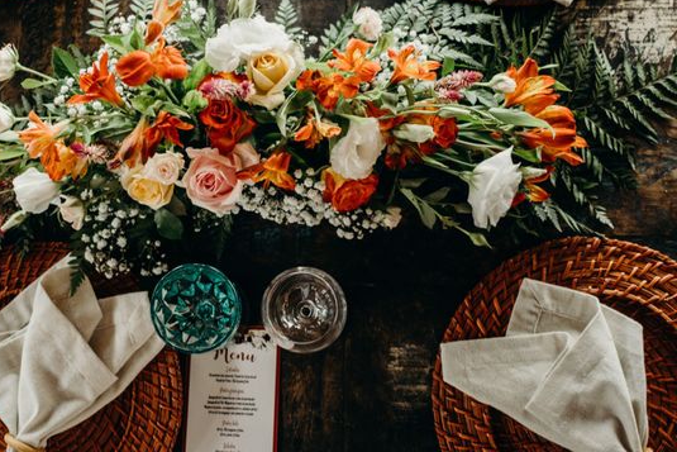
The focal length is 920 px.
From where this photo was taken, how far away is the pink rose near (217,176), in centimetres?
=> 76.0
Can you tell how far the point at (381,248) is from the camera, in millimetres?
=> 1082
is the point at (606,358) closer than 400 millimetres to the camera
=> nope
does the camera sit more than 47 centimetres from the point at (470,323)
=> yep
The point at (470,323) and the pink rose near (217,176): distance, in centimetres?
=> 39.4
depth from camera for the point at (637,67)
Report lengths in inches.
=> 41.6
